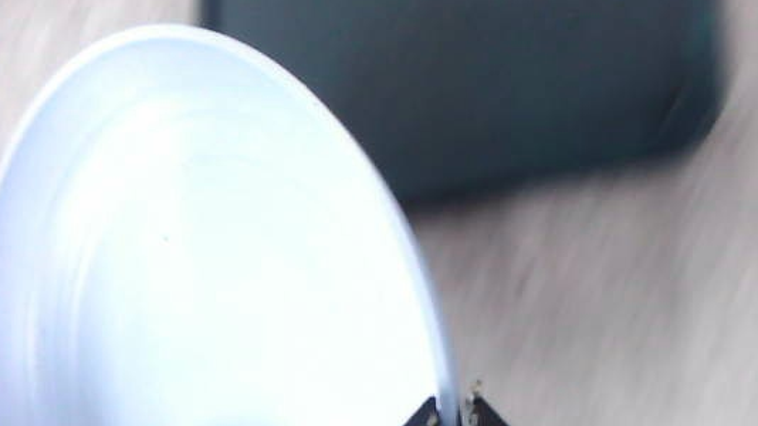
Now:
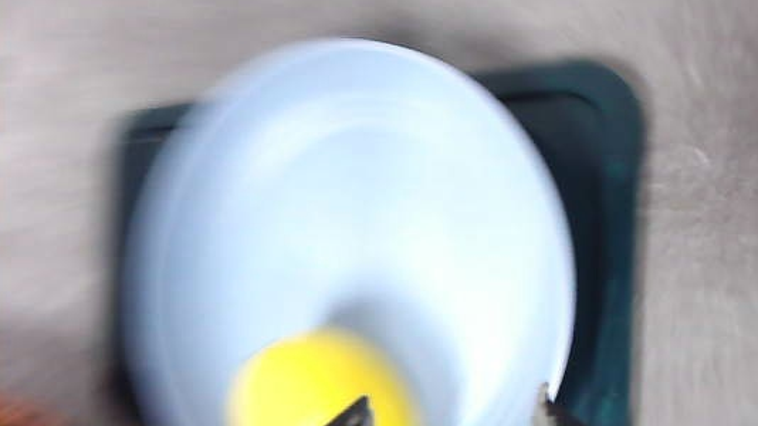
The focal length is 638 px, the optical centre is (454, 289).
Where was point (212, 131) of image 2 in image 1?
out of view
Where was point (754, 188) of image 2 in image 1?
out of view
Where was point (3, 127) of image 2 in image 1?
[100, 17]
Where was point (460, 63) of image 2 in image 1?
out of view
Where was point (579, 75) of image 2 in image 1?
out of view
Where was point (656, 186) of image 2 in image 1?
out of view
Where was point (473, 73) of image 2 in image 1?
out of view
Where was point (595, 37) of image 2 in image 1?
out of view
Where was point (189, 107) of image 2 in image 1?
out of view
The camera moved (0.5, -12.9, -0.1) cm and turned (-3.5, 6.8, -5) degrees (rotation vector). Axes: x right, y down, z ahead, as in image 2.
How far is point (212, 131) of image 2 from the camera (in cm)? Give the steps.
Match in image 1: out of view, so can't triangulate
Depth ≈ 27.1 cm
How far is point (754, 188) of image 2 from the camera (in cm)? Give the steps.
Match in image 1: out of view, so can't triangulate
Depth ≈ 21.1 cm
